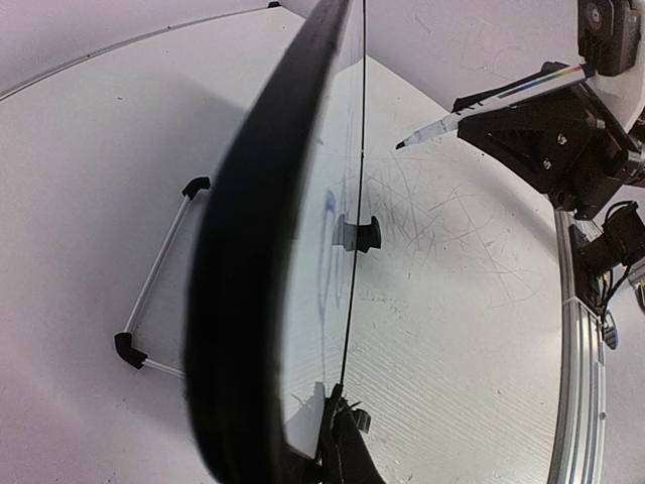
(1) Find the real distance, not the image one, between pixel (373, 203) and pixel (114, 34).
Solution: Roughly 418 mm.
(2) Camera distance of pixel (348, 133)?
Solution: 407 mm or so.
(3) Could you estimate how far pixel (444, 374) is from the camera?
Solution: I'd say 269 mm.
(4) Find the depth of pixel (270, 46).
Solution: I'd say 476 mm.
(5) Depth to pixel (35, 97), please.
Solution: About 259 mm from the camera.
(6) Which of pixel (114, 34) and pixel (386, 405) is at the greater distance from the camera?
Solution: Probably pixel (114, 34).
(7) Guess how far pixel (373, 203) is from the lens.
Solution: Depth: 353 mm.
